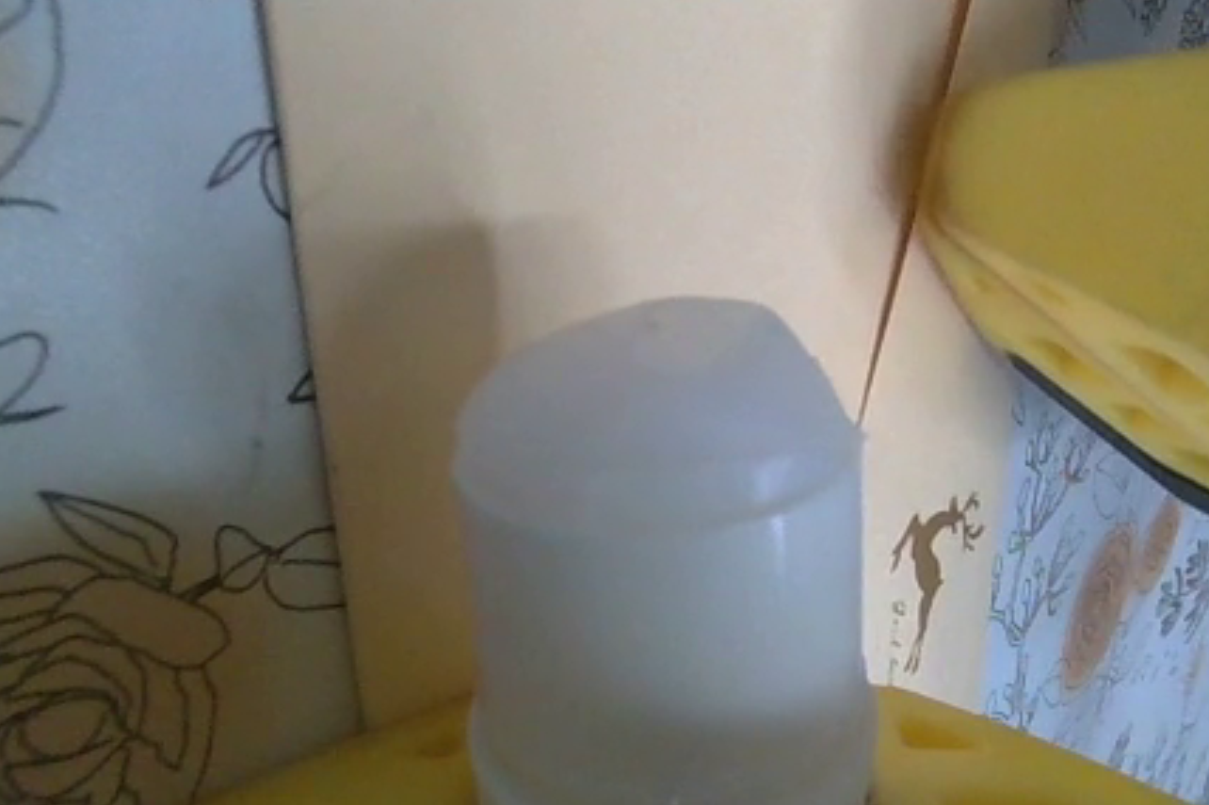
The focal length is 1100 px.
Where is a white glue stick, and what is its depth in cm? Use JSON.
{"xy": [656, 456], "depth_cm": 5.3}
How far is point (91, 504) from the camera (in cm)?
6.3
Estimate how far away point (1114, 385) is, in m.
0.123
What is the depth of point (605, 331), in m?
0.063
